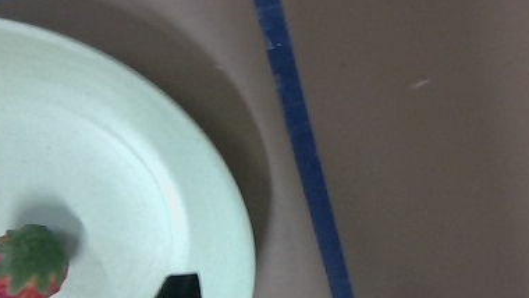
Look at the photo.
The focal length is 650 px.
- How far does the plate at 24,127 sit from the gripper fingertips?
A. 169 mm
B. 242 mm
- A
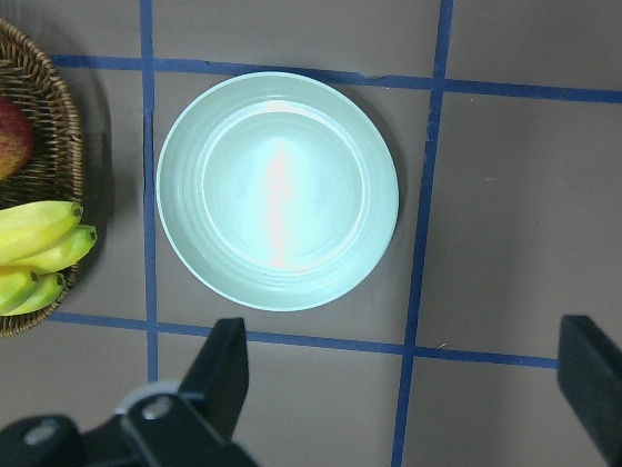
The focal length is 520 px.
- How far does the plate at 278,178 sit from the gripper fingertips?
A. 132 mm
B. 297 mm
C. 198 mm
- B
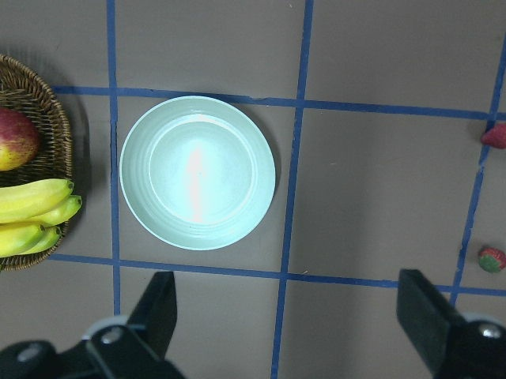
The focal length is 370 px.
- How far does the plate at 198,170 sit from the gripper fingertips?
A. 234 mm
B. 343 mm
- B
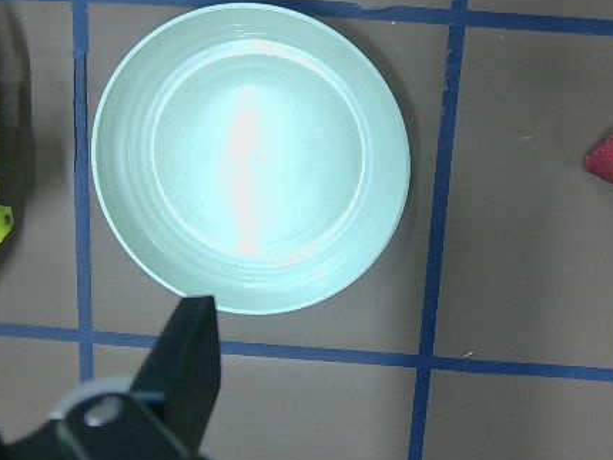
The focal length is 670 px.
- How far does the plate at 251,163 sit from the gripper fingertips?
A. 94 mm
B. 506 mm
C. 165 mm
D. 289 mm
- D
